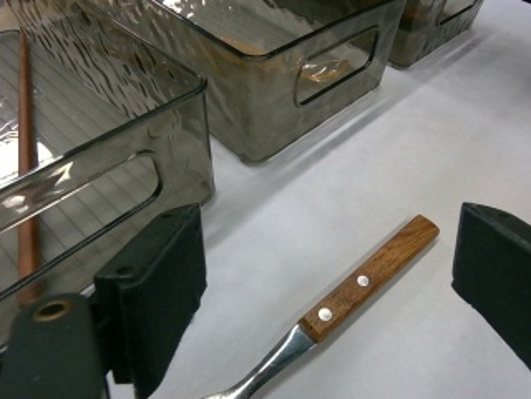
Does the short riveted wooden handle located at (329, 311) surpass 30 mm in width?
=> No.
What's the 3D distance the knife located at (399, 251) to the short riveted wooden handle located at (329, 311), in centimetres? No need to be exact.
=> 5
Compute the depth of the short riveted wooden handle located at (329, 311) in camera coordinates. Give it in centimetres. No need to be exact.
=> 16
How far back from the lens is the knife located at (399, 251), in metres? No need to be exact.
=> 0.19
